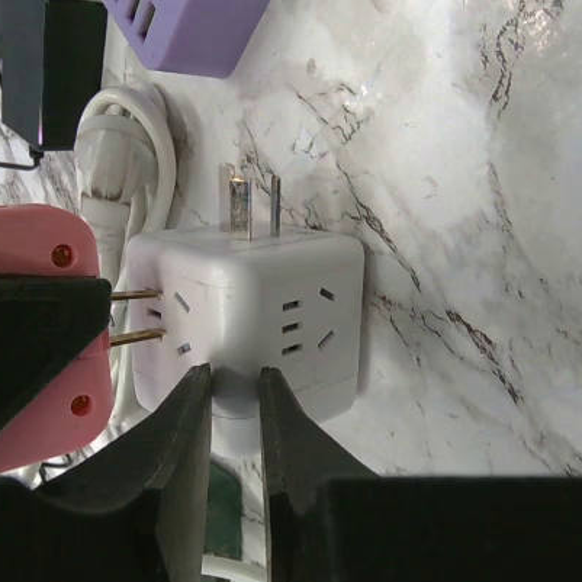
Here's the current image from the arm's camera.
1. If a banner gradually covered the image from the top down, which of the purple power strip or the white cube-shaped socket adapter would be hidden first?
The purple power strip
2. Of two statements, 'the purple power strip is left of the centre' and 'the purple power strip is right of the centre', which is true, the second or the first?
The first
